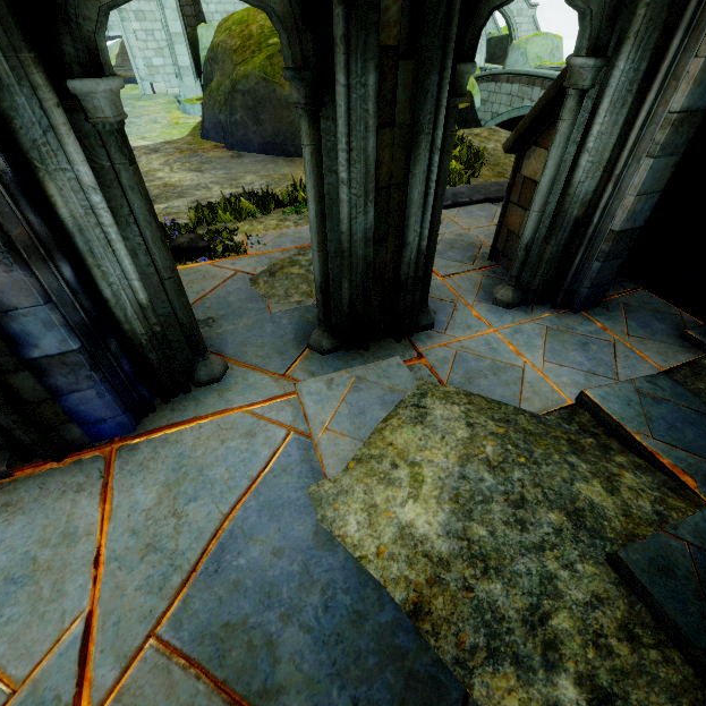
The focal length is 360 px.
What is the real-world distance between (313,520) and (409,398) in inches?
49.9

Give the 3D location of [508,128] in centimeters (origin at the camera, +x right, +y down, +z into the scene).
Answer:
(974, -1407, 2263)

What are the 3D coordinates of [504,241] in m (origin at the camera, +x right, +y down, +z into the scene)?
(1.95, -1.42, 4.63)

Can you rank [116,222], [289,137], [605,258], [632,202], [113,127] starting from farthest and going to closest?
[289,137], [605,258], [632,202], [116,222], [113,127]

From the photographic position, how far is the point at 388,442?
2.76 metres

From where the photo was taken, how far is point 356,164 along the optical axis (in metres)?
2.46

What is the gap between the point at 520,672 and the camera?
175 centimetres

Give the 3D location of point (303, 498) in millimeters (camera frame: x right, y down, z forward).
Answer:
(-343, 999, 2503)

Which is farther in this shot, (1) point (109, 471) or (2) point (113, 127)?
(1) point (109, 471)

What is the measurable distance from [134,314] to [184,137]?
39.8ft

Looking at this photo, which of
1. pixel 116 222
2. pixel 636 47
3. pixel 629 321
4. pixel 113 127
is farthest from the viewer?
pixel 629 321

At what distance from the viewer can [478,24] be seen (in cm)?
230

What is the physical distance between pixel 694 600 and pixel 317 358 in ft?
9.51

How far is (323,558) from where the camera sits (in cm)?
222

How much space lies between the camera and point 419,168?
2568 mm

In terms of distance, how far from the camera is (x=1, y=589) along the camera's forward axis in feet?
6.95

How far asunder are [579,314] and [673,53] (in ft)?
7.45

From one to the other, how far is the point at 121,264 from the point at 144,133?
13.3m

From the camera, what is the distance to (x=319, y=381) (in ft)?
10.8

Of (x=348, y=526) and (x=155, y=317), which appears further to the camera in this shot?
(x=155, y=317)

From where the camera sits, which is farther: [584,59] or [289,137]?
[289,137]

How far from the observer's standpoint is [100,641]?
194 cm

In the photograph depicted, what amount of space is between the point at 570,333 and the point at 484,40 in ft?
110
